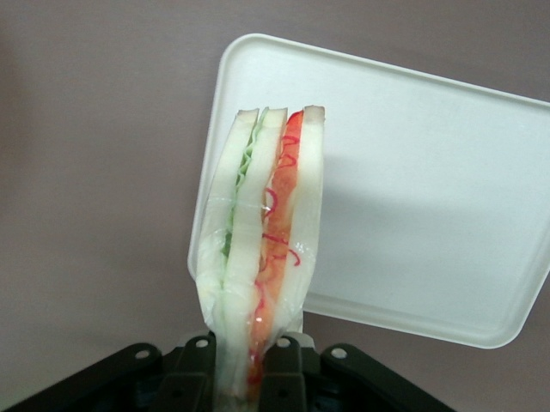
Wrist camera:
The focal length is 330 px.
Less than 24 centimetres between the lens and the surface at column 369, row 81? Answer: no
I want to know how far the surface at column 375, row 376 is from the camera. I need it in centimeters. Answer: approximately 9.8 centimetres
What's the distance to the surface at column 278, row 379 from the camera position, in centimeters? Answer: approximately 9.1 centimetres
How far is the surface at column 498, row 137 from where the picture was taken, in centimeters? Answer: approximately 32.7 centimetres
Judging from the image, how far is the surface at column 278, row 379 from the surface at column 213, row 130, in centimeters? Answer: approximately 27.4 centimetres
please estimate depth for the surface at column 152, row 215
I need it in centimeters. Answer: approximately 36.1 centimetres
